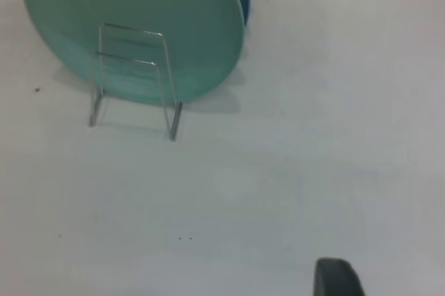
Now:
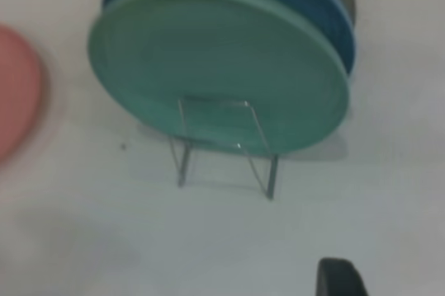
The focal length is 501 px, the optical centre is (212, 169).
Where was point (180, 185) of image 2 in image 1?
[91, 125]
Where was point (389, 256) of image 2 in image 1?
[270, 185]
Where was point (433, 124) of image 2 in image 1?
[308, 93]
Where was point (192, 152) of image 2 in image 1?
[104, 98]
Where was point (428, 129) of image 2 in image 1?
[304, 96]
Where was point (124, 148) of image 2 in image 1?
[39, 92]
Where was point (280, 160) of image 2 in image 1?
[183, 110]
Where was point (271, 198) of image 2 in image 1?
[174, 138]
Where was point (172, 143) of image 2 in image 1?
[87, 90]
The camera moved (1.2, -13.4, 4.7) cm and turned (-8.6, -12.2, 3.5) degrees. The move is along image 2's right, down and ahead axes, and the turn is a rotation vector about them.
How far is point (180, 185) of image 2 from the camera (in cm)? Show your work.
Same point in image 1: (91, 125)
Lens distortion: small
Without the rotation = (91, 125) rotated by (8.6, 12.2, -3.5) degrees = (194, 54)
Shift in y = 54 − 185 = -131 px
Pixels from centre = 54 − 169 = -115 px
Depth = (focal length × move down − pixels from centre × move ahead) / shift = (501 × (-13.4) − (-115) × 4.7) / (-131) = (-6713.4 − (-540.5)) / (-131) = -6172.9 / (-131) = 47.1 cm
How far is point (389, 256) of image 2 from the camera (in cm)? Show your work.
Same point in image 1: (270, 185)
Lens distortion: small
Without the rotation = (270, 185) rotated by (8.6, 12.2, -3.5) degrees = (382, 101)
Shift in y = 101 − 256 = -155 px
Pixels from centre = 101 − 169 = -68 px
Depth = (focal length × move down − pixels from centre × move ahead) / shift = (501 × (-13.4) − (-68) × 4.7) / (-155) = (-6713.4 − (-319.6)) / (-155) = -6393.8 / (-155) = 41.3 cm
